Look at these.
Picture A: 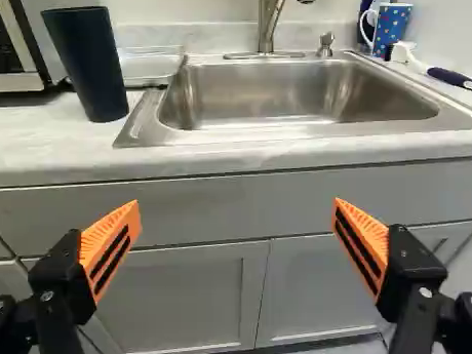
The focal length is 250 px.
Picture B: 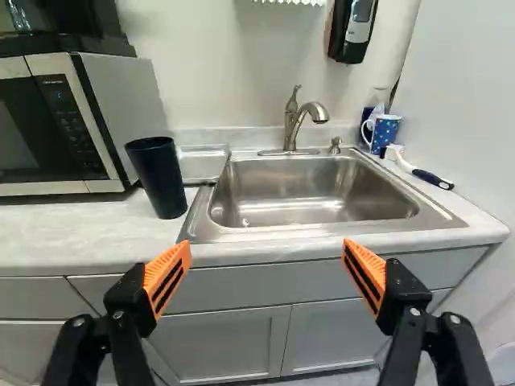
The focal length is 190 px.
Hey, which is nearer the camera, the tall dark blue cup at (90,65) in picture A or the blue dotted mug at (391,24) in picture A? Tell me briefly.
Looks like the tall dark blue cup.
